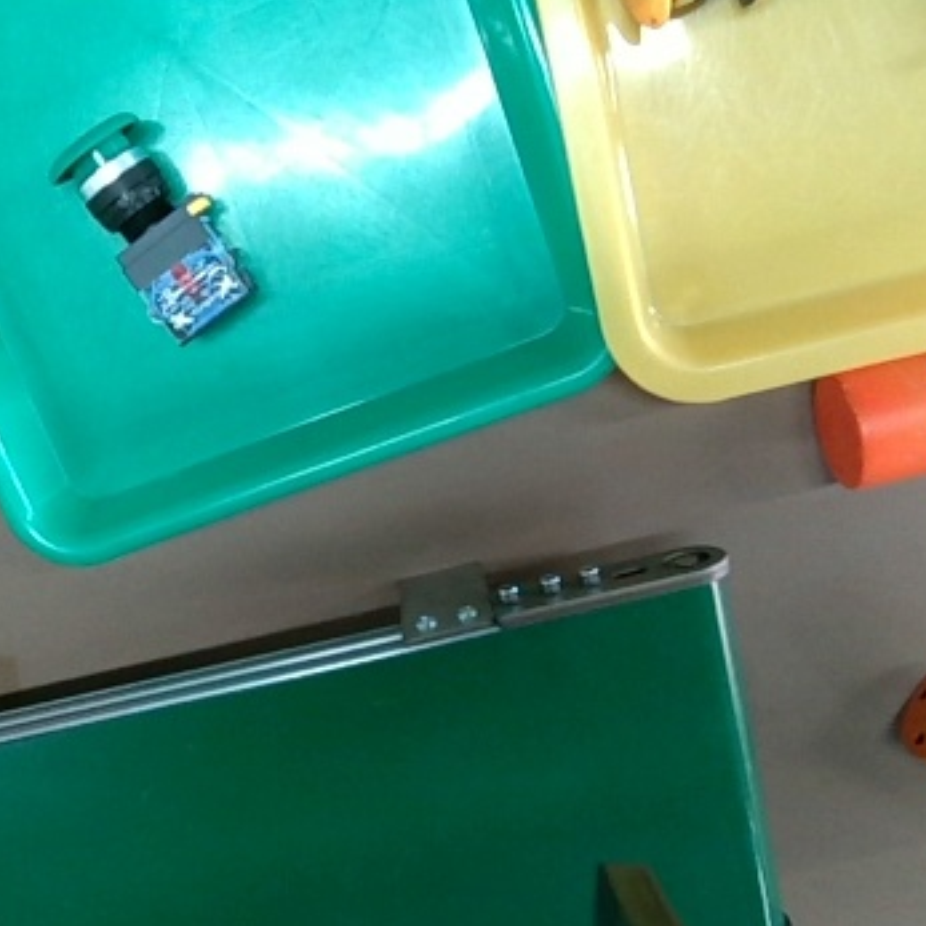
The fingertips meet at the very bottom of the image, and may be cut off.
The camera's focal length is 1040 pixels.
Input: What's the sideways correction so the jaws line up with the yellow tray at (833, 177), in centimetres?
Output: right: 18.3
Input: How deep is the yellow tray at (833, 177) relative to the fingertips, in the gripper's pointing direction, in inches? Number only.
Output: 9.1
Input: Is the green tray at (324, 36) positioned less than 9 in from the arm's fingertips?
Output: No.
